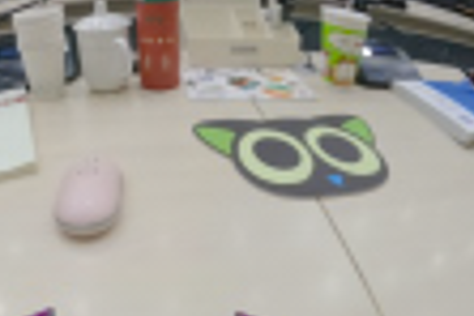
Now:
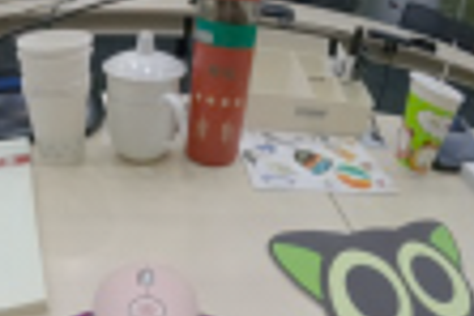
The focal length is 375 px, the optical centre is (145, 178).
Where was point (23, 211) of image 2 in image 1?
[22, 124]
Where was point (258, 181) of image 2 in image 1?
[193, 95]
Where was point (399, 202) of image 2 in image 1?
[317, 105]
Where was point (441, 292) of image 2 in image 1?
[347, 156]
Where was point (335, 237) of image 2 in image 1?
[249, 122]
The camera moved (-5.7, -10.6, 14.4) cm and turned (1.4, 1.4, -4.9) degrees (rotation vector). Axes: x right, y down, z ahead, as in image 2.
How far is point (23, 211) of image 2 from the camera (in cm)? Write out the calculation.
Match in image 1: (22, 124)
Lens distortion: too large to triangulate
Depth by eye ≈ 33.6 cm
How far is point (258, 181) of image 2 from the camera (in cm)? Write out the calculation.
Match in image 1: (193, 95)
Lens distortion: small
Corrected for the turn = (193, 95) rotated by (-1.4, -1.4, 4.9) degrees = (190, 109)
Disparity in y = 109 - 181 = -72 px
Pixels from centre = 109 - 178 = -69 px
Depth = (focal length * move down - pixels from centre * move ahead) / disparity = (375 * (-10.6) - (-69) * 14.4) / (-72) = (-3975 - (-993.6)) / (-72) = -2981.4 / (-72) = 41.4 cm
